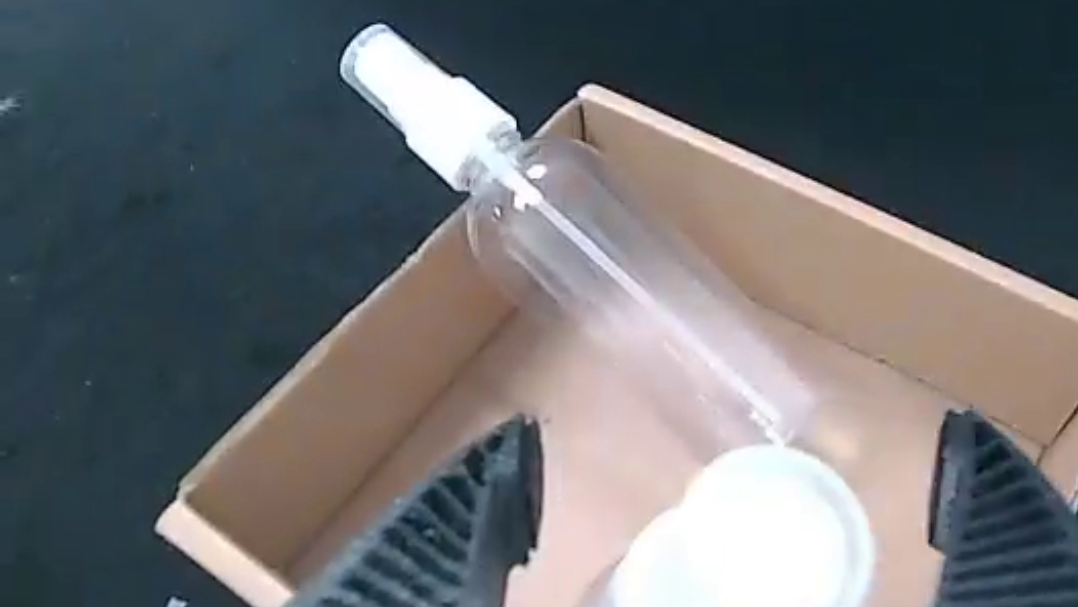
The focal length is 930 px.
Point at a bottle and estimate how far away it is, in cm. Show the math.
Pixel: (558, 232)
Edge pixels: (517, 296), (620, 191)
Size in the image = √((620 − 517)² + (296 − 191)²) = 147 px
True size ≈ 3.6 cm
Distance = focal length × true size ÷ size in the image = 930 × 3.6 ÷ 147 = 22.8 cm
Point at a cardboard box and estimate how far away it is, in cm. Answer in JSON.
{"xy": [894, 314], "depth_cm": 24.0}
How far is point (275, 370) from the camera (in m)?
0.27
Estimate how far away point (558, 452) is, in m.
0.25
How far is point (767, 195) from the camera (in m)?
0.24
